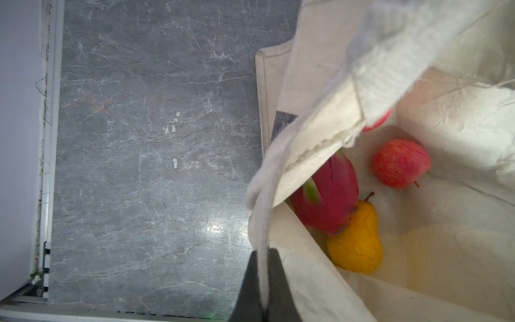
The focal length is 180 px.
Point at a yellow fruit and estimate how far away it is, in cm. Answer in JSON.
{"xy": [355, 248], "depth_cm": 23.0}
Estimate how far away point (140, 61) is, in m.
0.260
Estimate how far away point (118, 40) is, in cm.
25.6
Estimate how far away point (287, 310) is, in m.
0.056
